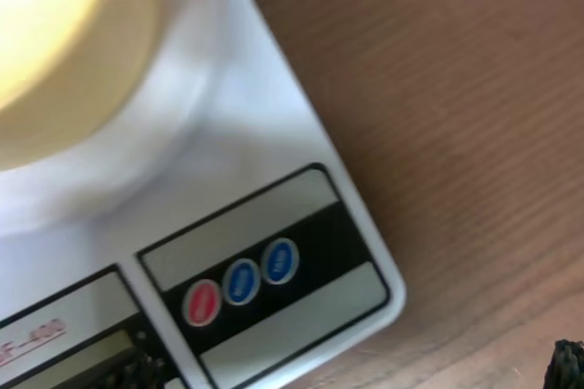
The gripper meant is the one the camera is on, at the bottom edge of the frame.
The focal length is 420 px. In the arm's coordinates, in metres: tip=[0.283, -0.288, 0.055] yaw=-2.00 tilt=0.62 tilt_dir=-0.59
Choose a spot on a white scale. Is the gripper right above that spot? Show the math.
White scale: at (231, 272)
Spot straight below the gripper: (335, 347)
Offset right in the picture ≈ -0.035 m
Offset up in the picture ≈ 0.024 m
Picture right, in the arm's axes = (cos(yaw), sin(yaw)) = (cos(-2.00), sin(-2.00)) = (-0.416, -0.909)
Picture up, in the arm's axes = (-sin(yaw), cos(yaw)) = (0.909, -0.416)
Move = offset right × picture right + offset up × picture up = -0.035 × (-0.416, -0.909) + 0.024 × (0.909, -0.416) = (0.036, 0.022) m
Goal = tip + move = (0.283, -0.288) + (0.036, 0.022) = (0.319, -0.266) m
Distance to move = √(0.036² + 0.022²) = 0.042 m
Lined up (within 0.02 m)? 0.042 ≥ 0.02, so no
